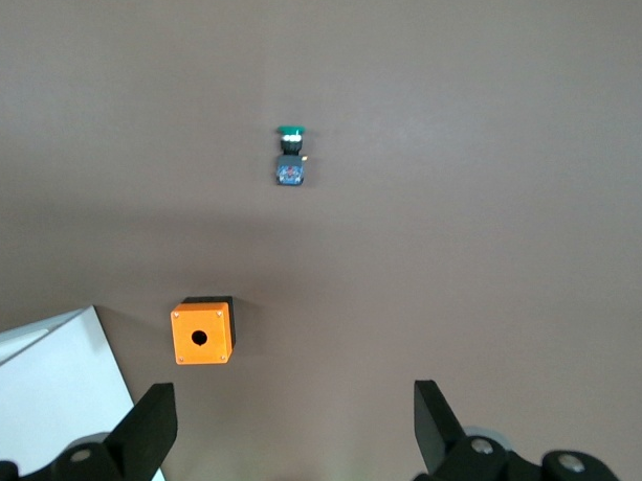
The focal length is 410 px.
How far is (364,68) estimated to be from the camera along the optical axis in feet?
1.792

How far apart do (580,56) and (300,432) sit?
2.249 ft

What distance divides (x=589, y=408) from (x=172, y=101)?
78.5 cm

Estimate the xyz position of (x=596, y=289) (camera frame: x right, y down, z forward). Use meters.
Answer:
(0.412, 0.073, 0.600)

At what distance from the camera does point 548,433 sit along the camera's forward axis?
0.646m

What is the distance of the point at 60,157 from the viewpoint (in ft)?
1.876

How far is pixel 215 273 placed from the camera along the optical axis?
60.1cm

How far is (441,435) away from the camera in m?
0.114

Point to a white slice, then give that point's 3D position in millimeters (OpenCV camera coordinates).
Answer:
[47, 396], at (-317, 182, 465)

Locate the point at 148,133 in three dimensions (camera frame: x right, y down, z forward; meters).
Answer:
(-0.242, -0.150, 0.565)

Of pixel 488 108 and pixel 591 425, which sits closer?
pixel 488 108

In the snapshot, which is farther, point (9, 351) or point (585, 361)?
point (585, 361)

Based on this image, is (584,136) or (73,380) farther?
(584,136)

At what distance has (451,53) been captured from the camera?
542mm

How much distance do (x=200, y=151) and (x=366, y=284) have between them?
12.04 inches

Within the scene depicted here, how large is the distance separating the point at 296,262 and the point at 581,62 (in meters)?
0.478

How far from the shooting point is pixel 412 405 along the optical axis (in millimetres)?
638

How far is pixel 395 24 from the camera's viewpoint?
0.535 metres
